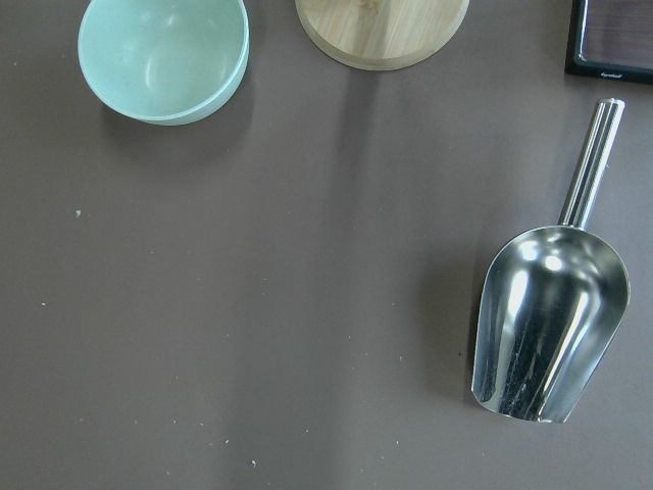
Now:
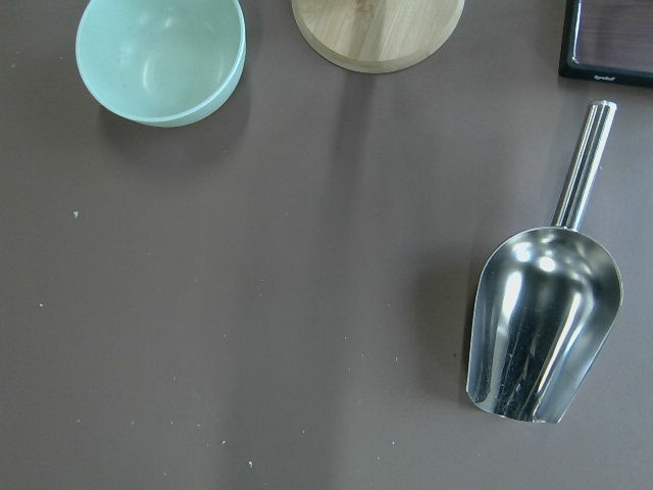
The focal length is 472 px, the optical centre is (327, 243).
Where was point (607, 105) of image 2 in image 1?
[615, 103]
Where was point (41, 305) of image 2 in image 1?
[43, 304]
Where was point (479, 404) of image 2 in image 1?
[484, 404]
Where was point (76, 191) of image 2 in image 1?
[78, 190]
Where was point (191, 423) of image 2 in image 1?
[194, 422]
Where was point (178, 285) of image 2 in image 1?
[181, 284]
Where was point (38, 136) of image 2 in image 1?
[40, 134]
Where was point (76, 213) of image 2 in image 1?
[78, 212]
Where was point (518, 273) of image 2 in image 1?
[524, 271]
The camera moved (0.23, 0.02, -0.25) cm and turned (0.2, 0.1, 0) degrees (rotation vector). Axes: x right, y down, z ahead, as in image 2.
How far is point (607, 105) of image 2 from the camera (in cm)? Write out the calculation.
Match in image 1: (615, 103)
Lens distortion: small
Corrected for the turn = (615, 103) rotated by (-0.2, -0.1, 0) degrees = (614, 105)
Disparity in x = 614 - 607 = 7 px, too small to triangulate
Depth by eye ≈ 32.5 cm
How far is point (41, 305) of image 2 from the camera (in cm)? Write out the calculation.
Match in image 1: (43, 304)
Lens distortion: small
Corrected for the turn = (43, 304) rotated by (-0.2, -0.1, 0) degrees = (42, 306)
Disparity in x = 42 - 41 = 1 px, too small to triangulate
Depth by eye ≈ 40.2 cm
